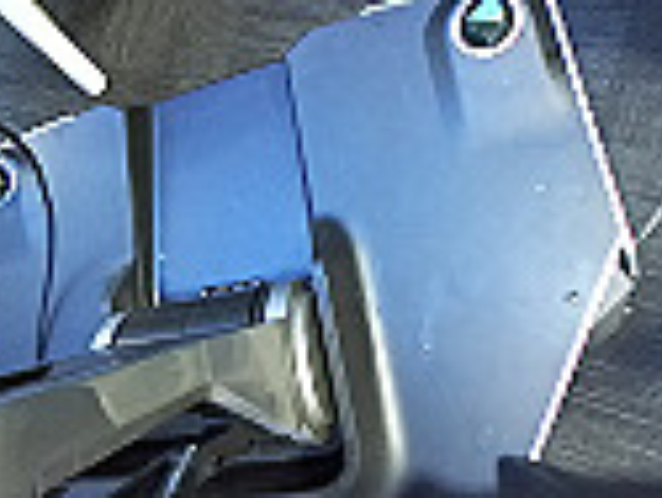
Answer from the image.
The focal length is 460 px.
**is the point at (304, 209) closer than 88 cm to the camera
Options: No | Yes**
Yes

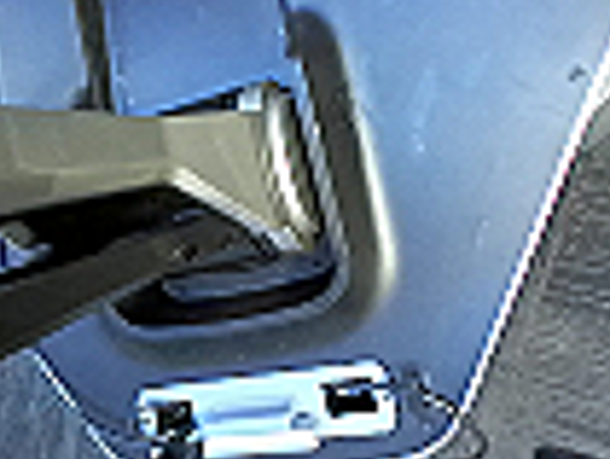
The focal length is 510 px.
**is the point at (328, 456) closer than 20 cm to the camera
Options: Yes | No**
No

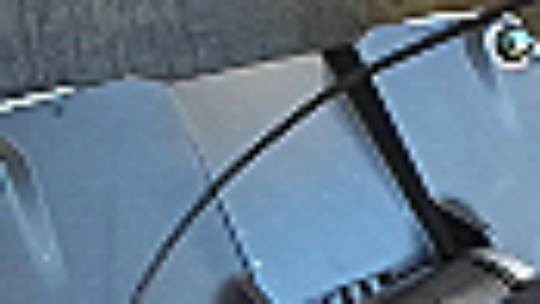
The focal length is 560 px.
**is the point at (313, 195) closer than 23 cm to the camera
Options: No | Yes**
No

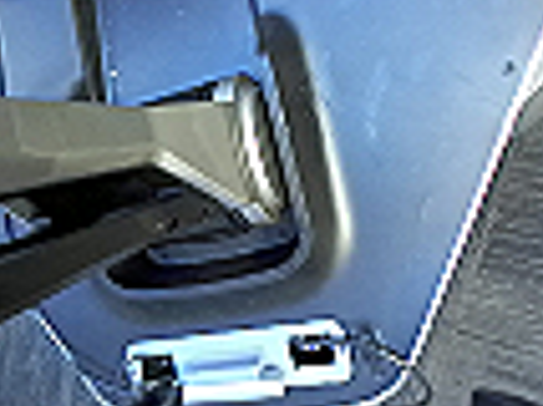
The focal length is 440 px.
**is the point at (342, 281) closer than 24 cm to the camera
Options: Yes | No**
No

